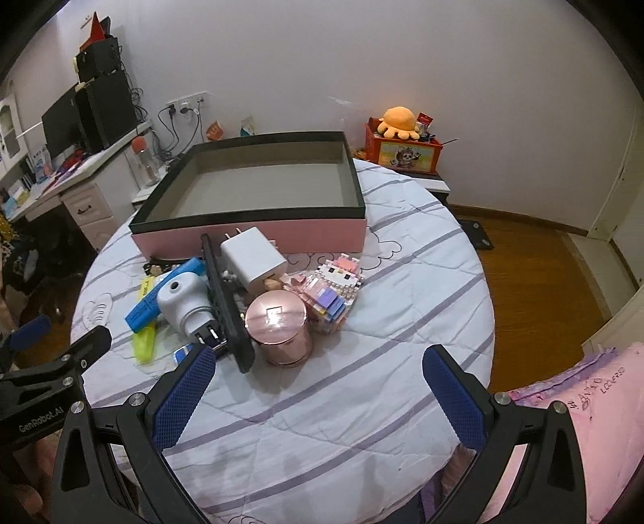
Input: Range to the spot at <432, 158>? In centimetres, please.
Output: 94.2
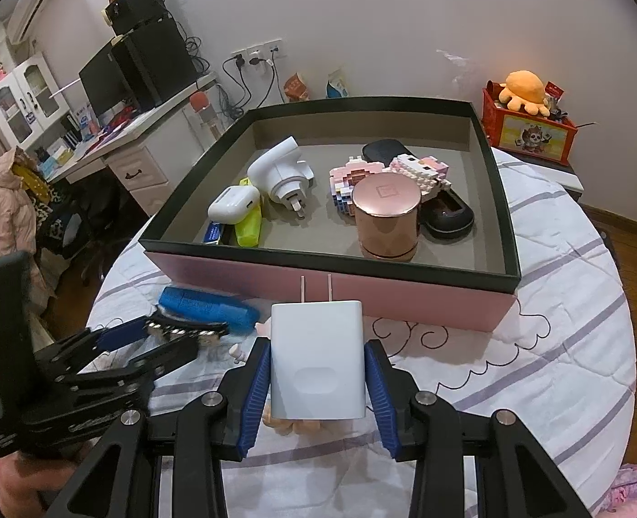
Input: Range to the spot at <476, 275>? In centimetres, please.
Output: 12.4
